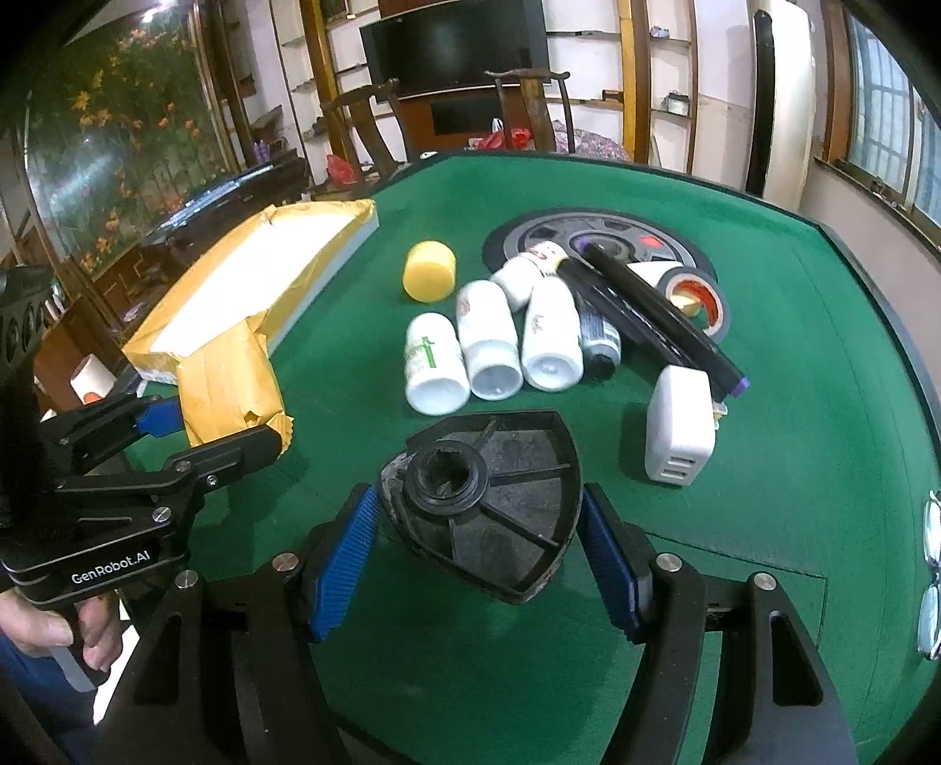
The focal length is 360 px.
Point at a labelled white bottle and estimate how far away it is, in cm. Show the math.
Position in the image: (553, 365)
Edges: (524, 333), (580, 333)
Apparent size = 580 - 524 = 56 px
Physical size ~ 3.2 cm
Distance = focal length * physical size / apparent size = 360 * 3.2 / 56 = 20.6 cm
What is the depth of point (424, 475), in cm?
11.1
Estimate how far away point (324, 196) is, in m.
2.264
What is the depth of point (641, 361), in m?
0.217
